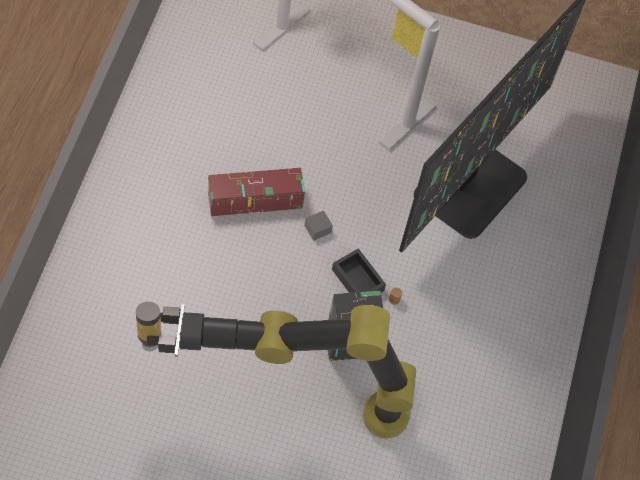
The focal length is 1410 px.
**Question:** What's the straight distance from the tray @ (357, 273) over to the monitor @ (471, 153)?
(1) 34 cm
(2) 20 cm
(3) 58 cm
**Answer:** 1

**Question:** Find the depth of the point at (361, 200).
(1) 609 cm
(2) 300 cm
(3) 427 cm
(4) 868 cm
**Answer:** 2

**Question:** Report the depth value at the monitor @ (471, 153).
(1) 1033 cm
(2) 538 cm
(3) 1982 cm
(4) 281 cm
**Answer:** 4

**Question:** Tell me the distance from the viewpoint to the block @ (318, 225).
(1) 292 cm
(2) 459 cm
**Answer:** 1

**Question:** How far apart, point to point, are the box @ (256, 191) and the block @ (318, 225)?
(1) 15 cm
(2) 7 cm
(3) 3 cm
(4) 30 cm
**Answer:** 1

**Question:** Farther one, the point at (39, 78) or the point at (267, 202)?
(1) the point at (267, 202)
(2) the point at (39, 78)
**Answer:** 2

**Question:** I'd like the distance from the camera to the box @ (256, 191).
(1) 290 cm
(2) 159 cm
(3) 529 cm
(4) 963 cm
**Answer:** 1

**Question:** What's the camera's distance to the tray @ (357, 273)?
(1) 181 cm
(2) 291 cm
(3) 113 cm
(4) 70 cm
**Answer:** 2

